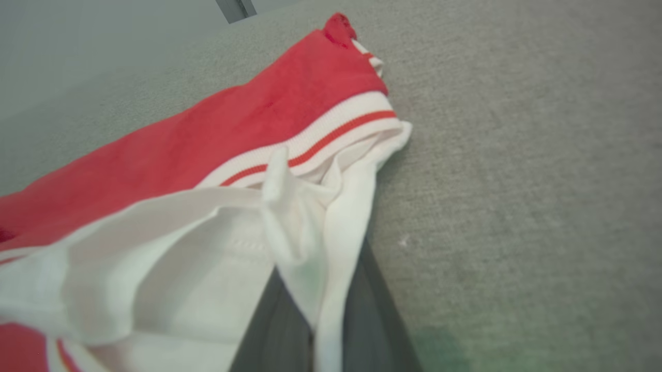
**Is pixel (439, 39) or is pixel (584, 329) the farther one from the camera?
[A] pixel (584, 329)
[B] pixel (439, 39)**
B

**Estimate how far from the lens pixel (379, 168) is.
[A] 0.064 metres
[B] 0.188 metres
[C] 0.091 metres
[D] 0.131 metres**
C

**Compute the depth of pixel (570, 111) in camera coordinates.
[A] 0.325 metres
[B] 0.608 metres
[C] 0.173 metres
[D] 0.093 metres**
D

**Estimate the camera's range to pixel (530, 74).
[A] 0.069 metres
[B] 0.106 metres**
B

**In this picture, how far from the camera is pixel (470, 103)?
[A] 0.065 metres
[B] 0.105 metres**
B

